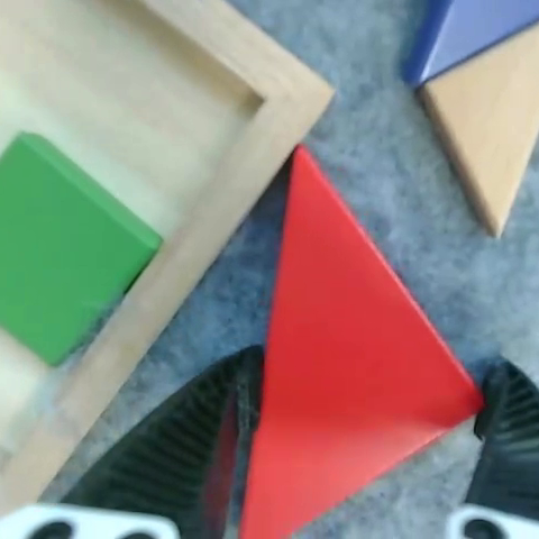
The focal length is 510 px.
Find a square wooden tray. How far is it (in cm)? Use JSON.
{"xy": [175, 101], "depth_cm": 10.6}
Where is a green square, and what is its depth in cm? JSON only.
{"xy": [43, 249], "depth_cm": 10.4}
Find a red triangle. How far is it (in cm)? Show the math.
Position in the image: (365, 386)
Edge pixels: (268, 342), (463, 370)
Apparent span = √((463 − 268)² + (370 − 342)²) = 197 px
Physical span ≈ 4.1 cm
Depth = focal length × physical span ÷ apparent span = 510 × 4.1 ÷ 197 = 10.6 cm
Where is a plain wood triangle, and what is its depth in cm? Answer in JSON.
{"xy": [487, 106], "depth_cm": 9.9}
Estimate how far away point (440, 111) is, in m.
0.099
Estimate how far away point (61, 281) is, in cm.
10.5
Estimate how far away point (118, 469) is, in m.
0.083
